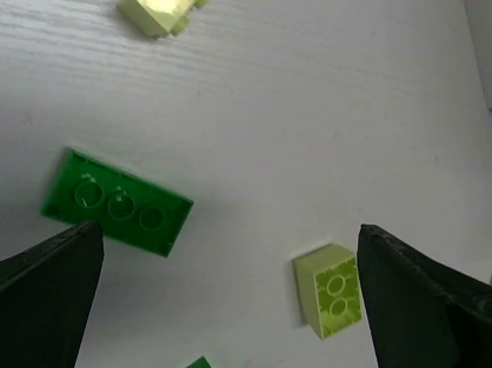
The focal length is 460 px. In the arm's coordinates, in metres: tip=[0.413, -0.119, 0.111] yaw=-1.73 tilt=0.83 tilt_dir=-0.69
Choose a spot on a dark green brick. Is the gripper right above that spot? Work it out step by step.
Dark green brick: at (137, 212)
Going straight down, the gripper lands at: (151, 187)
Gap right in the picture ≈ -0.006 m
Gap up in the picture ≈ -0.012 m
Picture right, in the arm's axes = (cos(yaw), sin(yaw)) = (cos(-1.73), sin(-1.73)) = (-0.159, -0.987)
Picture up, in the arm's axes = (-sin(yaw), cos(yaw)) = (0.987, -0.159)
Move = gap right × picture right + gap up × picture up = -0.006 × (-0.159, -0.987) + (-0.012) × (0.987, -0.159) = (-0.011, 0.008) m
New position = tip + move = (0.413, -0.119) + (-0.011, 0.008) = (0.402, -0.111) m
Length of the move = √((-0.011)² + 0.008²) = 0.014 m
Lined up (within 0.02 m)? 0.014 < 0.02, so yes
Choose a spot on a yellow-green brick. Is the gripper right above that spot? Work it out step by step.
Yellow-green brick: at (327, 271)
Going straight down, the gripper lands at: (151, 187)
Gap right in the picture ≈ 0.100 m
Gap up in the picture ≈ -0.058 m
Picture right, in the arm's axes = (cos(yaw), sin(yaw)) = (cos(-1.73), sin(-1.73)) = (-0.159, -0.987)
Picture up, in the arm's axes = (-sin(yaw), cos(yaw)) = (0.987, -0.159)
Move = gap right × picture right + gap up × picture up = 0.100 × (-0.159, -0.987) + (-0.058) × (0.987, -0.159) = (-0.073, -0.089) m
New position = tip + move = (0.413, -0.119) + (-0.073, -0.089) = (0.340, -0.208) m
Length of the move = √((-0.073)² + (-0.089)²) = 0.115 m
Lined up (within 0.02 m)? 0.115 ≥ 0.02, so no
